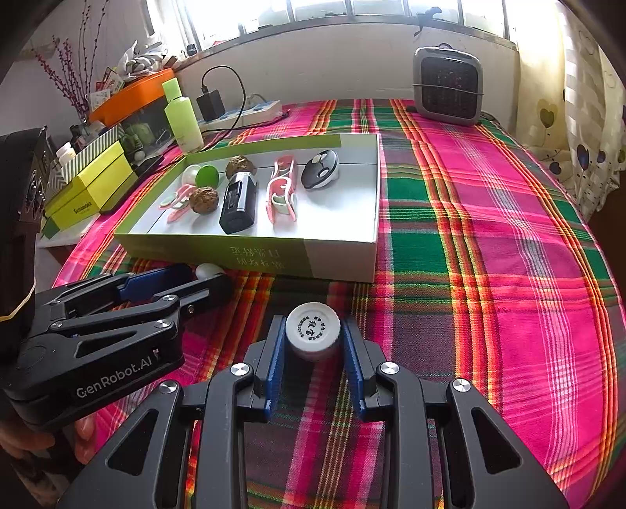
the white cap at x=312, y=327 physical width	1.0 inches
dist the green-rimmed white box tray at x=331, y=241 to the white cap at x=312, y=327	1.7 inches
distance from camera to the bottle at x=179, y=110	12.3 inches
